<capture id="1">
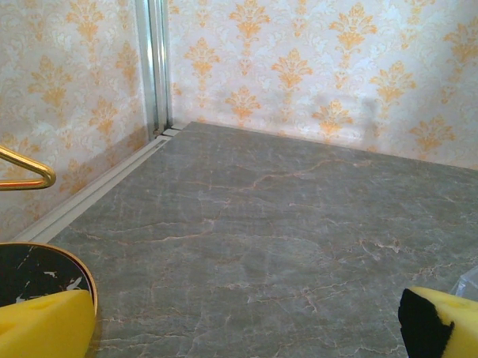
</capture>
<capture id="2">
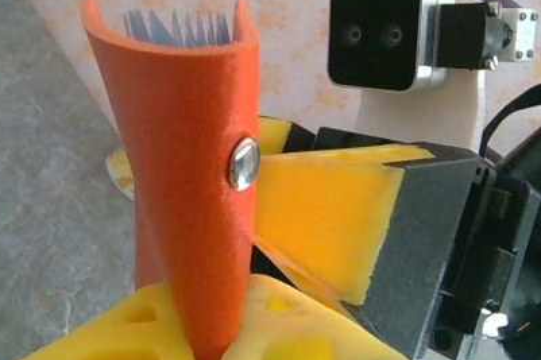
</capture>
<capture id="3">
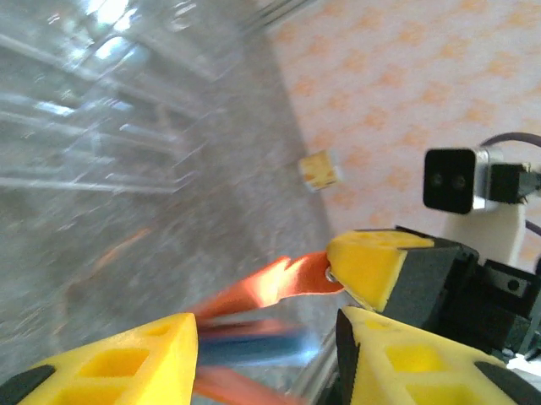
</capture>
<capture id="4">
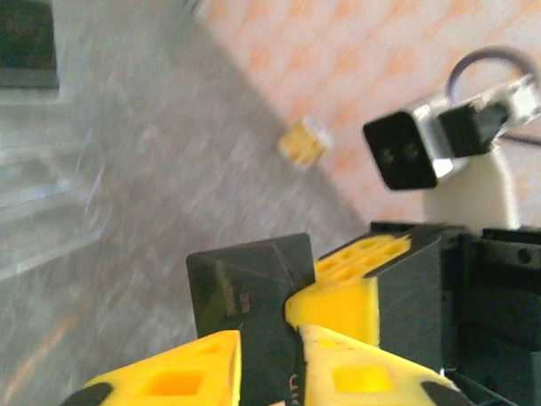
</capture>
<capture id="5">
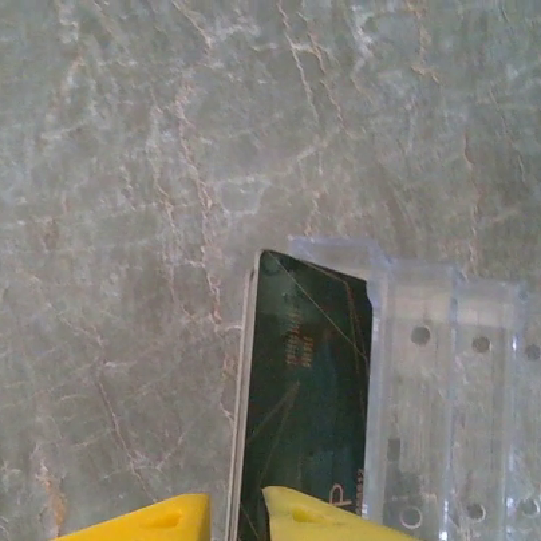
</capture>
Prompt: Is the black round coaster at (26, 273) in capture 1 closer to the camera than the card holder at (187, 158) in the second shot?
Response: No.

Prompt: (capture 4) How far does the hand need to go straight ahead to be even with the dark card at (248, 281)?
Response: Approx. 4.4 cm.

